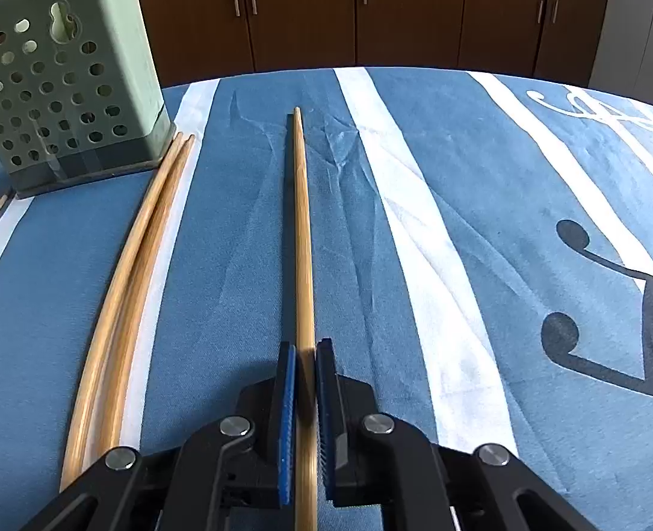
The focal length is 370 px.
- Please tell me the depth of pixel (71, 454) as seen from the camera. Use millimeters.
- approx. 98 mm
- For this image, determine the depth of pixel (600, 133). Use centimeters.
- approx. 25.2 cm
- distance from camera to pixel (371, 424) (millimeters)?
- approx. 79 mm
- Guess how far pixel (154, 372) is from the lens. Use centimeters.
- approx. 12.7 cm
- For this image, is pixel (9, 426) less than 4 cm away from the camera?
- no
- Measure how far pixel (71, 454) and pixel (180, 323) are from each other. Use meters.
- approx. 0.071 m
